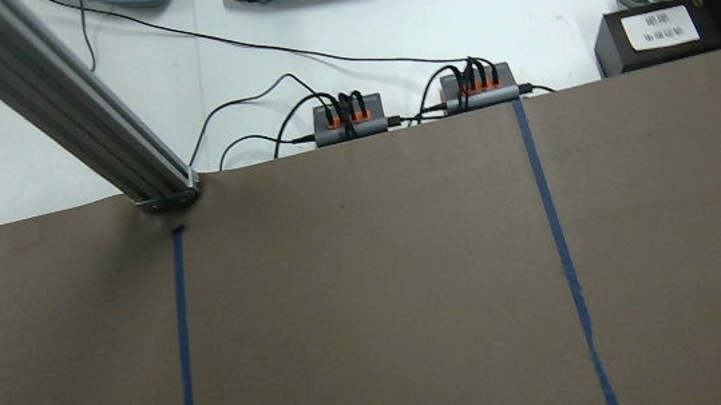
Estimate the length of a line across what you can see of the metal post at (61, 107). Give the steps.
Actual size ≈ 6.8 cm
Edge pixels: (40, 130), (94, 75)
Apparent size = √((94 - 40)² + (130 - 75)²) = 77 px
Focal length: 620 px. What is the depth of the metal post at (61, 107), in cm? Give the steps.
Distance from the camera = focal length · actual size / apparent size = 620 · 6.8 / 77 = 54.8 cm
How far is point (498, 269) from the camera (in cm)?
62.6
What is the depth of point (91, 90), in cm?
51.9
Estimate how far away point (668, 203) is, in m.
0.633
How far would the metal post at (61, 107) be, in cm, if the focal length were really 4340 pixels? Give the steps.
Distance from the camera = focal length · actual size / apparent size = 4340 · 6.8 / 77 = 383.3 cm
